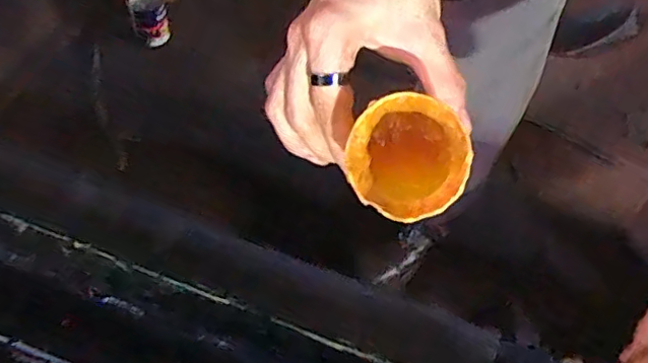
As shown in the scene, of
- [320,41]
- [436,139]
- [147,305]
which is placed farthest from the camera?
[147,305]

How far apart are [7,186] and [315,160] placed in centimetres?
93.3

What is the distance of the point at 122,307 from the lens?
0.474m

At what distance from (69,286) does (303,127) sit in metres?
0.289

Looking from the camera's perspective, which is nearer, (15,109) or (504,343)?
(504,343)

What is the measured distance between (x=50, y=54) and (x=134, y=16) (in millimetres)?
181

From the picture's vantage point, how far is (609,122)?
105.9 centimetres

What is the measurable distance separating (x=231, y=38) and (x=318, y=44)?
1135mm

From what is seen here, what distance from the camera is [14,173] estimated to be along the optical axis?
3.506ft

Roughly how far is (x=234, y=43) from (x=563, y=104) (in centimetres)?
75.2

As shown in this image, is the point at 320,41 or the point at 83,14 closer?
the point at 320,41

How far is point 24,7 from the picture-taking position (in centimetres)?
95.2

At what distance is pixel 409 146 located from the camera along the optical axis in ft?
1.102

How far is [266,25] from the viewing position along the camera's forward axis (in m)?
1.446

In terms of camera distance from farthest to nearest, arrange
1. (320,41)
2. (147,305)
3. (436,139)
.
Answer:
(147,305), (436,139), (320,41)

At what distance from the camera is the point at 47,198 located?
1141 mm

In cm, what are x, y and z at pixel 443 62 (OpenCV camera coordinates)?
(6.3, -6.3, 30.2)

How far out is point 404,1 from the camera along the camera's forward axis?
0.296 metres

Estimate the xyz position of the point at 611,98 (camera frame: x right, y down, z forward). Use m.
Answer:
(0.543, -0.156, 1.077)

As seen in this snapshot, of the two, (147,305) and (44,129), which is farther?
(44,129)

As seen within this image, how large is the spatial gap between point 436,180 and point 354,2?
0.113m

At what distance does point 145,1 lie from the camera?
1.040 m

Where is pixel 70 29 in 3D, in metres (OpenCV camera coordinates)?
(-0.484, -0.290, 1.092)
